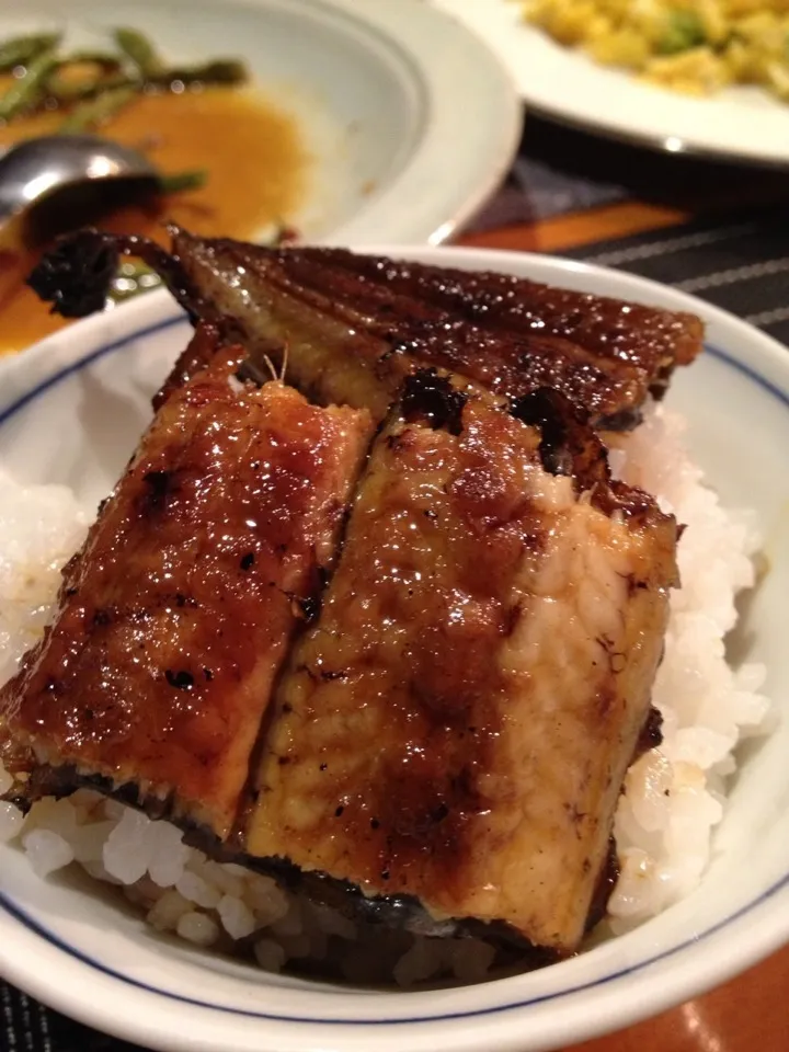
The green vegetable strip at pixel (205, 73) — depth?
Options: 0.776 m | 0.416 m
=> 0.416 m
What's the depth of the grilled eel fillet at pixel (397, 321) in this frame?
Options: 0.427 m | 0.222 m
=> 0.222 m
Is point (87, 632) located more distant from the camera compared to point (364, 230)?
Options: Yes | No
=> No
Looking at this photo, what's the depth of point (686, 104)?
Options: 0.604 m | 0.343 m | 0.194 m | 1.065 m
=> 0.343 m
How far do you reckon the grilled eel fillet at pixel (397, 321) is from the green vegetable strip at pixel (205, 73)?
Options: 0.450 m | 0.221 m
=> 0.221 m
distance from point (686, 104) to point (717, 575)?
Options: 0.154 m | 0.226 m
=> 0.154 m
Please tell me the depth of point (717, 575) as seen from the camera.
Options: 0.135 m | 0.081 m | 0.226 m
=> 0.226 m
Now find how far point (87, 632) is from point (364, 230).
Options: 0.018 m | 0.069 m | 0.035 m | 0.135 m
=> 0.135 m
